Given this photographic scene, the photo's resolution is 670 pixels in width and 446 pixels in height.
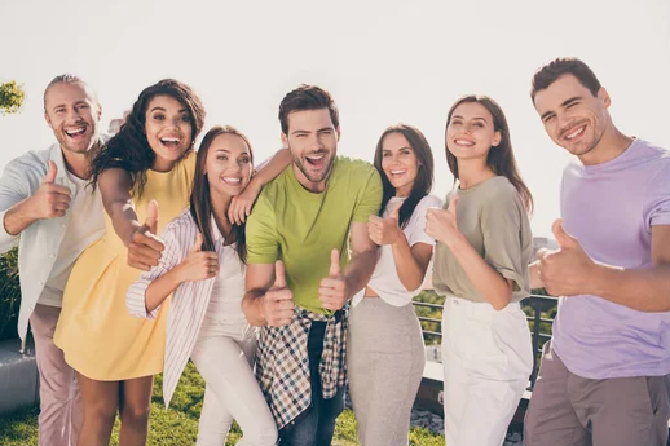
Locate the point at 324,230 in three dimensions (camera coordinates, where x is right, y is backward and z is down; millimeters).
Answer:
(-58, -2816, 40)

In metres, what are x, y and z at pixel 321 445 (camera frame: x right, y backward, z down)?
(-0.07, -2.90, 1.19)

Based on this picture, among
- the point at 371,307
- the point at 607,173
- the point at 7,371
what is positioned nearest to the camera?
the point at 607,173

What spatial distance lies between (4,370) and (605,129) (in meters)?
4.69

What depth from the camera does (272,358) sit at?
271 centimetres

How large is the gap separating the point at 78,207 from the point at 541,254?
2.52 metres

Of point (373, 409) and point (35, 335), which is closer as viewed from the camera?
point (373, 409)

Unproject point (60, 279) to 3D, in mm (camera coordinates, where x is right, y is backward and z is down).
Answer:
(-1625, -3170, 336)

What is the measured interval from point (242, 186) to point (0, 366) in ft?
9.94

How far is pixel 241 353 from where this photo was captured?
271 centimetres

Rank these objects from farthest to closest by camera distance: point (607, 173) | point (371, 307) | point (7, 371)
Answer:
point (7, 371)
point (371, 307)
point (607, 173)

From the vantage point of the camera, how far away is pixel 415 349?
2.72 m

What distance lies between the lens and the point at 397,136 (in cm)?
297

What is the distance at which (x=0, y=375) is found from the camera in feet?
14.3

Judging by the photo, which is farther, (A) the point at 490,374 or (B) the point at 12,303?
(B) the point at 12,303

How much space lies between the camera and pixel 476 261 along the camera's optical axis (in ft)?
7.32

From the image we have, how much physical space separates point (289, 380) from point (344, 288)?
57 cm

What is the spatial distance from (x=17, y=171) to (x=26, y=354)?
88.6 inches

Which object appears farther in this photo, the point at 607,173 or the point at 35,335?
the point at 35,335

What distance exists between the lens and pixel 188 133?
2911mm

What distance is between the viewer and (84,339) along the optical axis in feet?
9.24

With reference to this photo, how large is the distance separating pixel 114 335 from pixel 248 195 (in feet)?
3.35

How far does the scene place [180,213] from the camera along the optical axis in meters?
2.87
